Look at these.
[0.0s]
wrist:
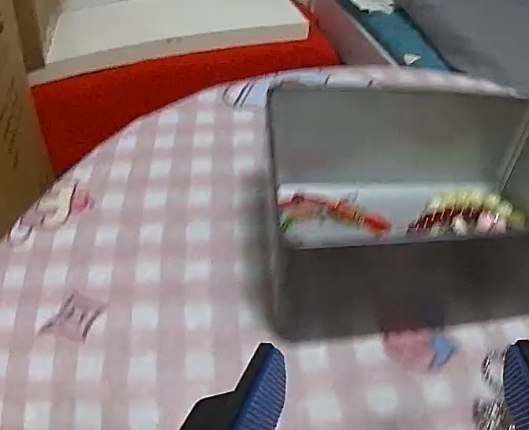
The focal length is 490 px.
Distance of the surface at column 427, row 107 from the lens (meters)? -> 0.225 metres
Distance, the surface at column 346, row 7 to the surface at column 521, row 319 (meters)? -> 1.112 metres
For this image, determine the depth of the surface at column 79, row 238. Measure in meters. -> 0.237 metres
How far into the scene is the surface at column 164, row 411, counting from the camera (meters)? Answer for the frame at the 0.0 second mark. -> 0.178 metres
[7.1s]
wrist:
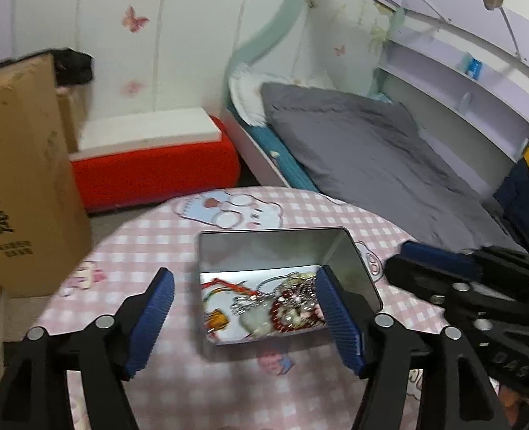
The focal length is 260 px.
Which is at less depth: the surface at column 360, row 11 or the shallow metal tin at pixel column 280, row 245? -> The shallow metal tin at pixel column 280, row 245
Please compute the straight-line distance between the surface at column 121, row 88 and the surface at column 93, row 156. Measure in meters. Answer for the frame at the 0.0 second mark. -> 0.821 metres
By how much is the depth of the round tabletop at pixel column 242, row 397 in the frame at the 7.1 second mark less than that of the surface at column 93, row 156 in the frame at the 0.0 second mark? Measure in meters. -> 0.110 metres
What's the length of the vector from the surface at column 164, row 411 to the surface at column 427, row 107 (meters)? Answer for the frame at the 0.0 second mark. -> 0.182 metres
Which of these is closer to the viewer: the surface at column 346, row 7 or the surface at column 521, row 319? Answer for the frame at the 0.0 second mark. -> The surface at column 521, row 319
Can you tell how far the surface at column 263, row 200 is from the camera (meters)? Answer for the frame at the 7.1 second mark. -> 0.341 metres
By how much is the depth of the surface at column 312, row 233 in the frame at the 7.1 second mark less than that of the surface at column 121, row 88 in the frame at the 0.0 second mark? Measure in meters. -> 0.798 metres
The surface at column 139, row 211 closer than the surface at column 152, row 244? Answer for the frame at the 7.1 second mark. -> Nope
